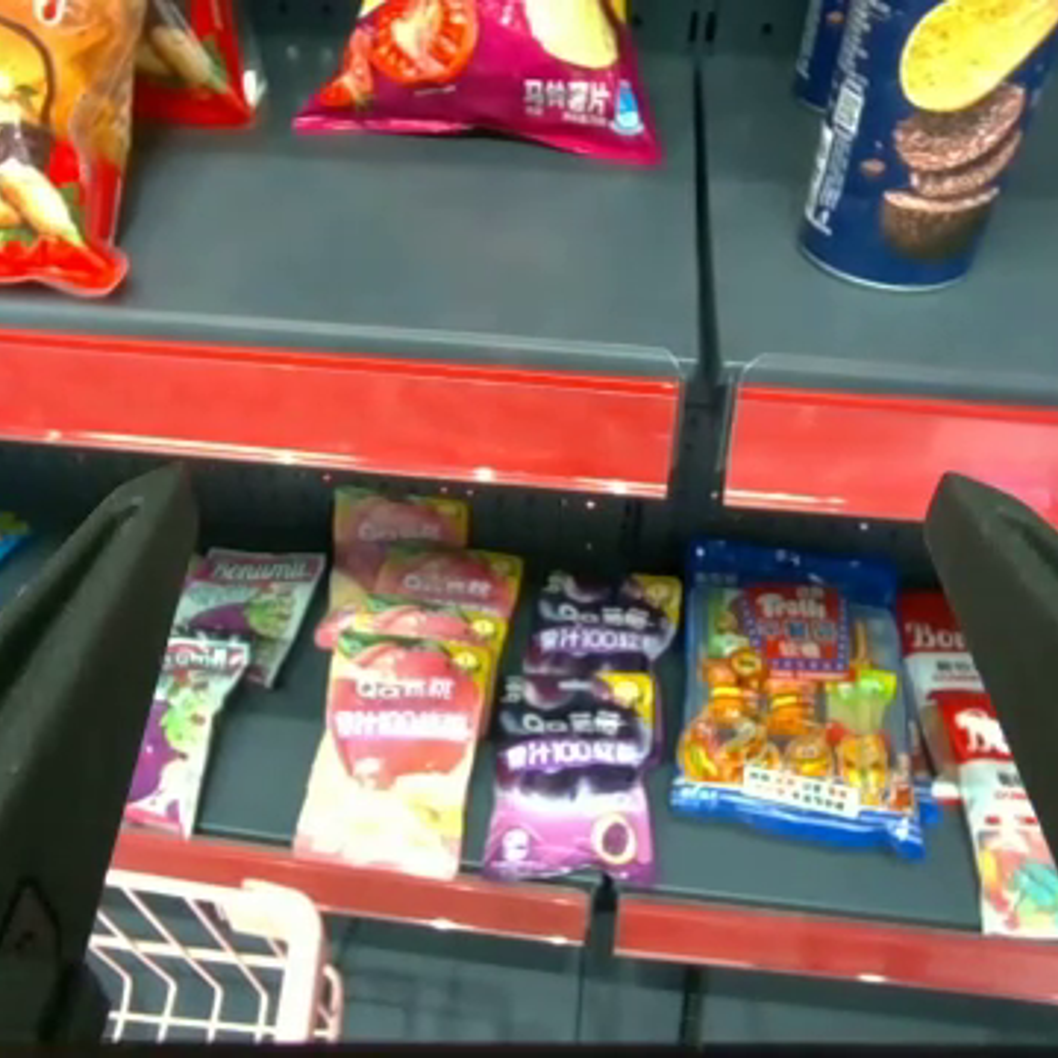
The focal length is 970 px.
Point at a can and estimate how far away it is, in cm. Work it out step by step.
Position in the image: (944, 60)
Edge pixels: (831, 112), (1015, 153)
Span in the image = √((1015 − 831)² + (153 − 112)²) = 189 px
Actual span ≈ 6.3 cm
Depth = focal length × actual span ÷ span in the image = 970 × 6.3 ÷ 189 = 32.3 cm
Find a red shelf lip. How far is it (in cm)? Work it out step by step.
Position in the image: (180, 398)
Edge pixels: (111, 446), (119, 338)
Span in the image = √((119 − 111)² + (446 − 338)²) = 108 px
Actual span ≈ 4.0 cm
Depth = focal length × actual span ÷ span in the image = 970 × 4.0 ÷ 108 = 35.9 cm
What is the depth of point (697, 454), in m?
0.34
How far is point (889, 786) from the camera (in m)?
0.64
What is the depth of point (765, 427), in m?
0.33
